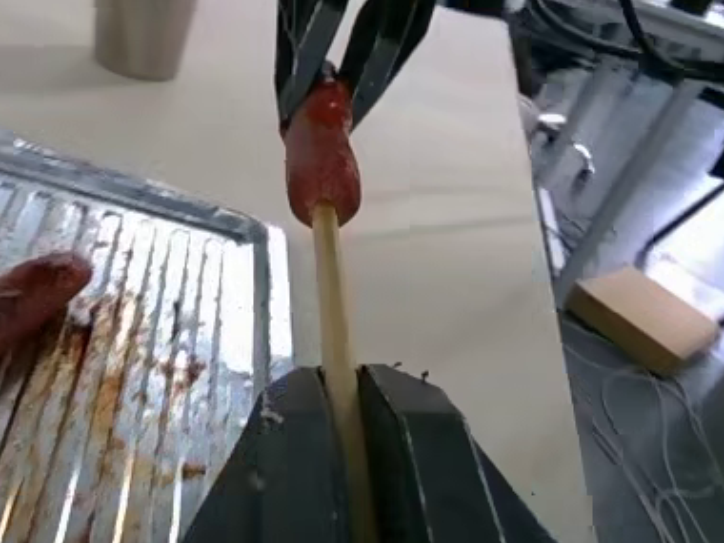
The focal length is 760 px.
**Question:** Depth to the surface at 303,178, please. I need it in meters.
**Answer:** 0.148

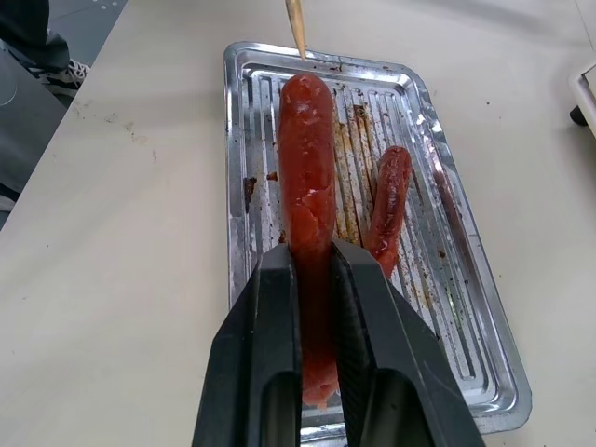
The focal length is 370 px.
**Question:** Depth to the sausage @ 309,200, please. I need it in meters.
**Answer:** 0.090

